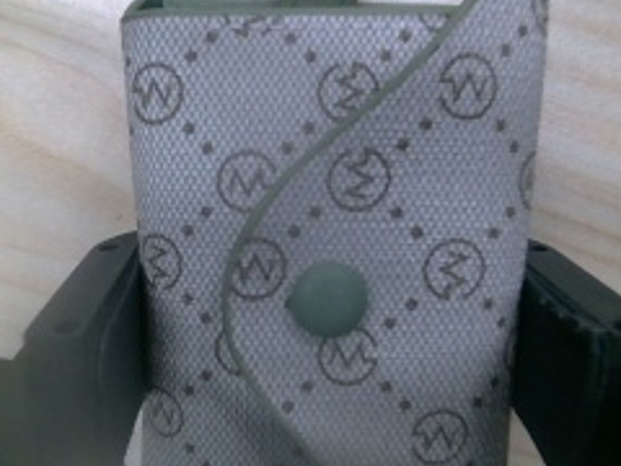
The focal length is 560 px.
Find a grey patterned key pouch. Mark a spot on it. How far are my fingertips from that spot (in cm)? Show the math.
Where the fingertips would meet: at (310, 268), depth ≈ 11.2 cm
Grey patterned key pouch: at (332, 120), depth ≈ 6.5 cm
Ahead = object depth - fingertip depth = 6.5 - 11.2 = -4.7 cm
Right of the fingertips ≈ -0.1 cm
Down from the fingertips ≈ -2.0 cm
Straight-line distance = √(ahead² + right² + down²) = √((-4.7)² + (-0.1)² + (-2.0)²) = 5.1 cm
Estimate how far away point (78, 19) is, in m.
0.106
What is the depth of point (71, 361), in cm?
6.3
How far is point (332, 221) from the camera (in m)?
0.065
